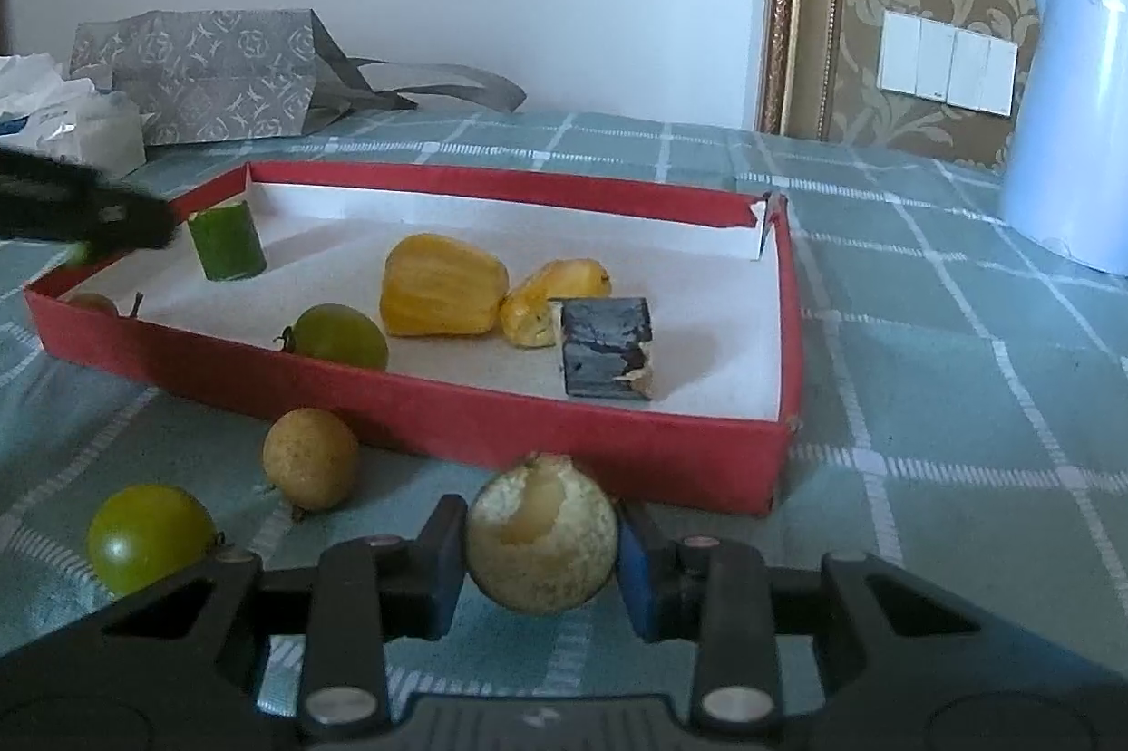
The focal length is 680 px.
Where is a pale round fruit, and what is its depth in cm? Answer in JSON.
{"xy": [542, 548], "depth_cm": 11.4}
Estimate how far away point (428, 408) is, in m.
0.193
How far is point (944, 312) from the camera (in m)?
0.305
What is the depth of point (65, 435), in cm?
20.9
